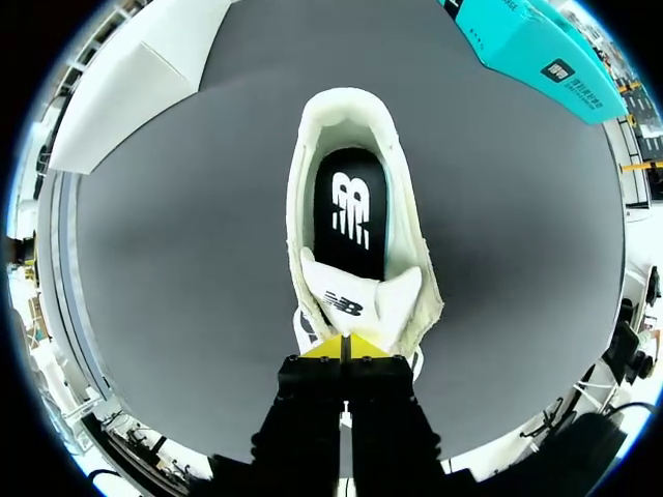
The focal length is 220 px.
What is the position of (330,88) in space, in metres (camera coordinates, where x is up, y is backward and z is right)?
(0.181, -0.186, -0.018)

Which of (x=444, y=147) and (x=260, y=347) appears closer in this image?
(x=444, y=147)

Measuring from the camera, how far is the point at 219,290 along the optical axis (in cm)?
20.9

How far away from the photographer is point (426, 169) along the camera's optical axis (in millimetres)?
198

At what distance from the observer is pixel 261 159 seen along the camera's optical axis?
0.195 m

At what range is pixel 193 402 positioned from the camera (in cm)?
23.1

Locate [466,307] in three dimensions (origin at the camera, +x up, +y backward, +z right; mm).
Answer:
(-59, -214, 135)

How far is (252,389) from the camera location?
0.224m

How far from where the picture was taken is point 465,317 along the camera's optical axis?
21.5 cm

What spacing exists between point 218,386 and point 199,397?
6.6 cm

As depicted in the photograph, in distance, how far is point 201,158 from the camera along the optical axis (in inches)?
7.58

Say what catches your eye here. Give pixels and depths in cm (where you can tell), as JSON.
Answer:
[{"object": "white padded shoe tongue", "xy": [361, 300]}, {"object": "black insole", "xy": [352, 213], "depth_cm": 16.6}, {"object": "collar", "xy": [301, 186]}]

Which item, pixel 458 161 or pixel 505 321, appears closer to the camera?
pixel 458 161

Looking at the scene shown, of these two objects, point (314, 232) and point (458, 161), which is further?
point (458, 161)

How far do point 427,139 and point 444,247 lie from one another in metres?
0.116

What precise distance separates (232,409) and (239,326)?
158 mm

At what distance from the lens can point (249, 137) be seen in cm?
19.2

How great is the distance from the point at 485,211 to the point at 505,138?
0.112 metres
